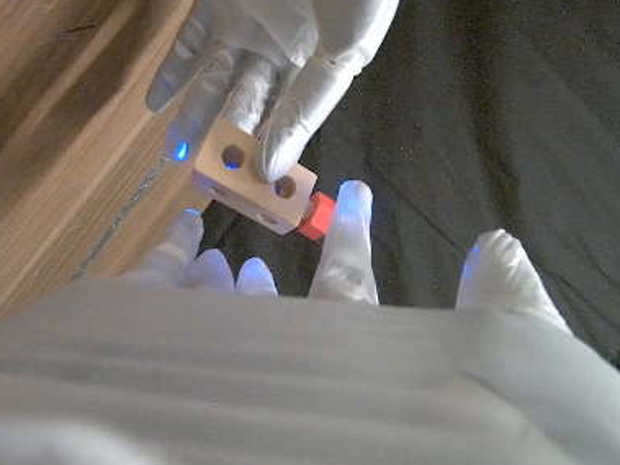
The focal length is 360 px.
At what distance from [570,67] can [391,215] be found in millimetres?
471

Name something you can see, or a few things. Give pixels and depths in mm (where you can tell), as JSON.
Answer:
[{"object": "red screw", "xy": [316, 212]}, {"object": "wooden block", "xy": [251, 172], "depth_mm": 198}]

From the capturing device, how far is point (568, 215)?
0.75 meters

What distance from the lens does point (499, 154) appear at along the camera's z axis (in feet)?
2.45

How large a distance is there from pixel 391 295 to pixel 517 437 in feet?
2.19

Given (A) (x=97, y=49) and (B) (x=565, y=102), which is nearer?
(A) (x=97, y=49)

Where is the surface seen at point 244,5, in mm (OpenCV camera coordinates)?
(-39, -123, 217)

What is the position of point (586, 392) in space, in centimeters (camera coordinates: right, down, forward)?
(4.7, 2.5, 6.2)

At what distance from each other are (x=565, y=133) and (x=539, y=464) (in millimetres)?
883

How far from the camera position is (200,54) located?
9.38 inches

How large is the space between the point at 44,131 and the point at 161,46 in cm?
10.9

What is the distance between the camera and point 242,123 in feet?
0.66

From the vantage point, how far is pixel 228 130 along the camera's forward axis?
0.644 ft

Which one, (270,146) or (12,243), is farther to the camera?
(12,243)

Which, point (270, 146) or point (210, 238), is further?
point (210, 238)

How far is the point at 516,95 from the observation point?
0.76 m

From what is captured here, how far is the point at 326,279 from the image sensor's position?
130 mm

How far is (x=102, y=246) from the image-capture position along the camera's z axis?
414 millimetres
